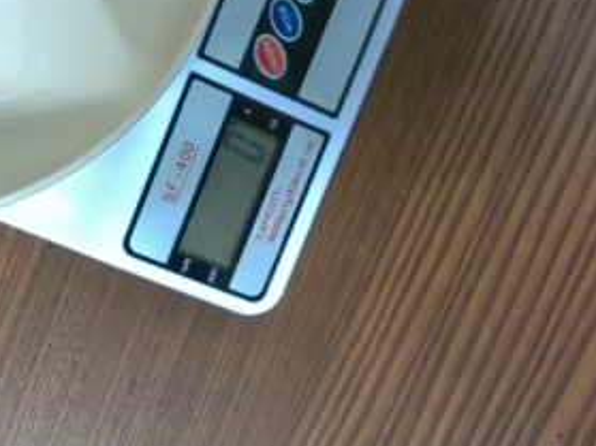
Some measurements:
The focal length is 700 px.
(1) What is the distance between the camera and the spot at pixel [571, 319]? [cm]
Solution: 29.5 cm.
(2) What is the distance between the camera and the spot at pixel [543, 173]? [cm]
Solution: 29.0 cm.
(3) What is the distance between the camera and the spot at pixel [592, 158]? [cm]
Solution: 29.3 cm.
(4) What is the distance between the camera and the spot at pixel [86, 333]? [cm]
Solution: 26.3 cm.
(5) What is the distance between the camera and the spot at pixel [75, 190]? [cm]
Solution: 23.9 cm.
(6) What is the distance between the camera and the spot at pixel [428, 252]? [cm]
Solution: 28.4 cm.
